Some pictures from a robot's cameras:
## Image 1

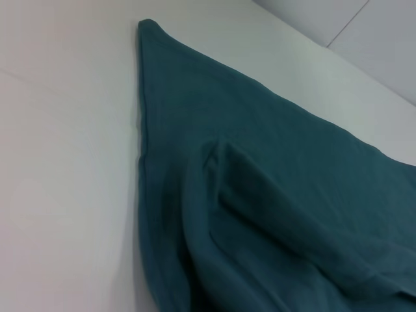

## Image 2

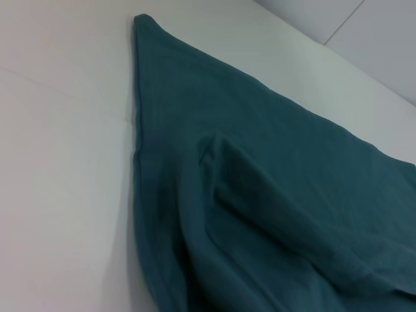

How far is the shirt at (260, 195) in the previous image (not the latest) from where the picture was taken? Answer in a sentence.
The range from the camera to the shirt at (260, 195) in the previous image (not the latest) is 343 millimetres.
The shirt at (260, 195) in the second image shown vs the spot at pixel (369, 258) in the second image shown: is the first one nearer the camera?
yes
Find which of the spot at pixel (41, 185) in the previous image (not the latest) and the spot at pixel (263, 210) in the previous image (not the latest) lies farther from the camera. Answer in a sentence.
Of the two, the spot at pixel (41, 185) in the previous image (not the latest) and the spot at pixel (263, 210) in the previous image (not the latest), the farther is the spot at pixel (263, 210) in the previous image (not the latest).
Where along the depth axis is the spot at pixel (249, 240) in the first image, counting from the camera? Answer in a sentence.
The image puts the spot at pixel (249, 240) in the first image at a depth of 318 millimetres.
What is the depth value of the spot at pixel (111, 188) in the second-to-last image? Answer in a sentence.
Seen from the camera, the spot at pixel (111, 188) in the second-to-last image lies at a depth of 274 millimetres.
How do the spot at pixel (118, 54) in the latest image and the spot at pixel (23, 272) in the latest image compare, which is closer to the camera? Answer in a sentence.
From the camera's viewpoint, the closer of the spot at pixel (118, 54) in the latest image and the spot at pixel (23, 272) in the latest image is the spot at pixel (23, 272) in the latest image.
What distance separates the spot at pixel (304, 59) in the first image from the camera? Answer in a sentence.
The camera is separated from the spot at pixel (304, 59) in the first image by 769 millimetres.
